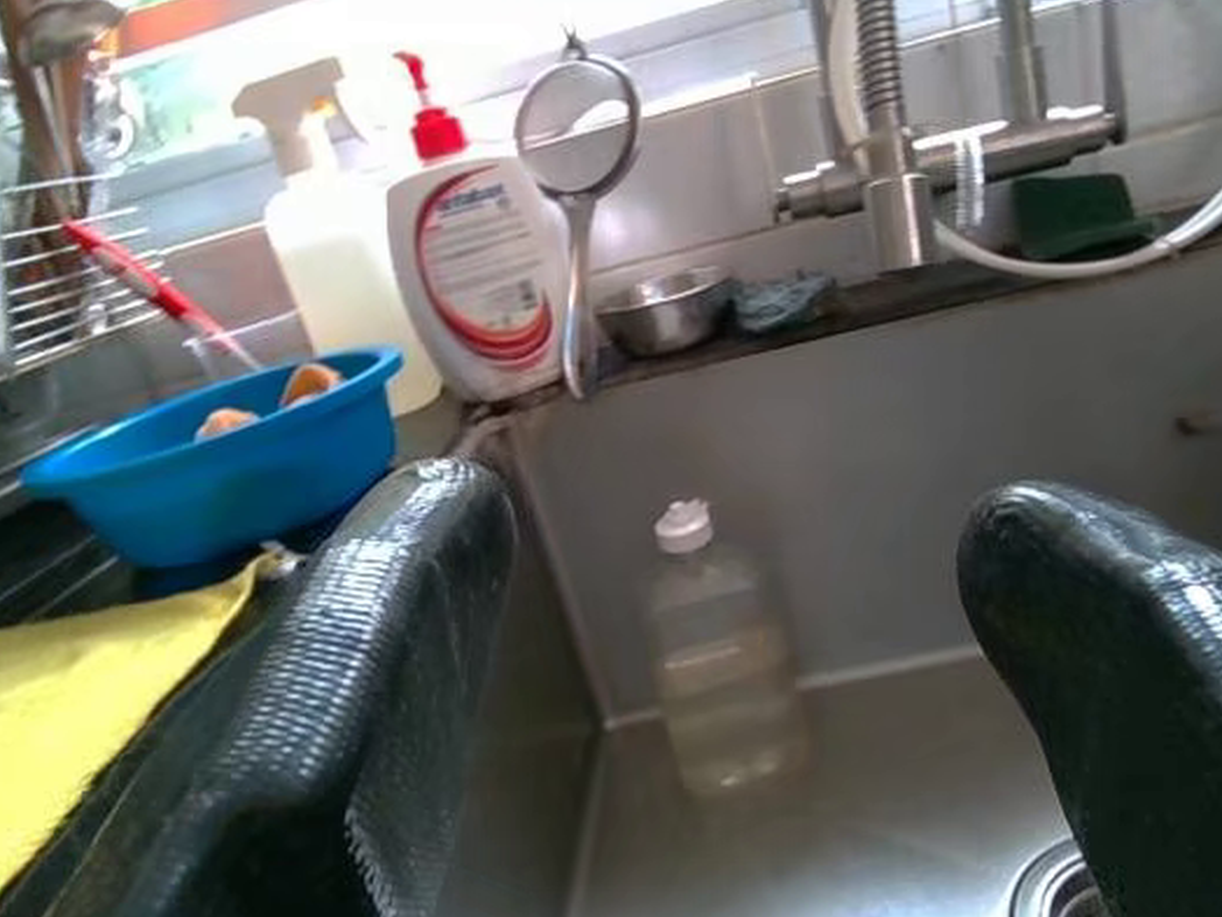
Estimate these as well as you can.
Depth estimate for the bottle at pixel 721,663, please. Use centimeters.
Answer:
50.5 cm.
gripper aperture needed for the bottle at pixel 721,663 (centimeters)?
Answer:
7.3 cm.
